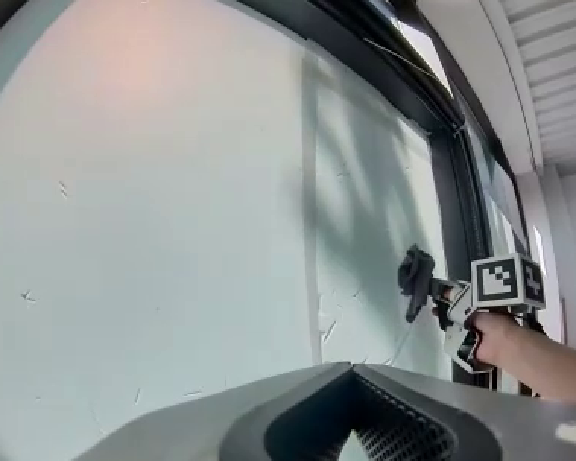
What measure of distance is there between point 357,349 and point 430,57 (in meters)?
0.914

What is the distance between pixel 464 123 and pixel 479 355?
57.6 centimetres

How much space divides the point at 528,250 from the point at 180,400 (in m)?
2.866

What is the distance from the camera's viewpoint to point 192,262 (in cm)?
20.0

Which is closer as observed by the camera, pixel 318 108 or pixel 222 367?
pixel 222 367

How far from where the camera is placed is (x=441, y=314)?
292mm

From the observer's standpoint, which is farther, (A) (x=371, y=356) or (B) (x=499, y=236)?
(B) (x=499, y=236)

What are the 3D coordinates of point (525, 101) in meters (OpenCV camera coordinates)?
(1.736, -1.090, 1.072)

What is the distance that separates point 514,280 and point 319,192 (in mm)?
265

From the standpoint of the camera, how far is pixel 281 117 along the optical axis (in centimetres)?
28.7

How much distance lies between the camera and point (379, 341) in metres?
0.287

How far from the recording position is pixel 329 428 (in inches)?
2.95

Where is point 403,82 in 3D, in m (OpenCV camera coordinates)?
(0.207, -0.294, 0.370)

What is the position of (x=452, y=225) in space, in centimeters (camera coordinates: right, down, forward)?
(38.3, -1.8, 45.3)

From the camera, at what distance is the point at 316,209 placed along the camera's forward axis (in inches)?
11.21

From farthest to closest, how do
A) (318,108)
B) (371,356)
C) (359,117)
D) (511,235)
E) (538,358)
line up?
(511,235) → (359,117) → (318,108) → (371,356) → (538,358)

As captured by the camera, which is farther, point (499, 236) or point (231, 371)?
point (499, 236)

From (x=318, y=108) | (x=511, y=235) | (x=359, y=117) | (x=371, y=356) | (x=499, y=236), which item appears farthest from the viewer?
(x=511, y=235)

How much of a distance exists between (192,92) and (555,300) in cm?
341.7

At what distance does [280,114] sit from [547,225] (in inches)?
125.57

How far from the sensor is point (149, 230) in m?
0.188

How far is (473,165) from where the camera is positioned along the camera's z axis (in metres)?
0.465

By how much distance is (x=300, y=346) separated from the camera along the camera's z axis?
9.03 inches
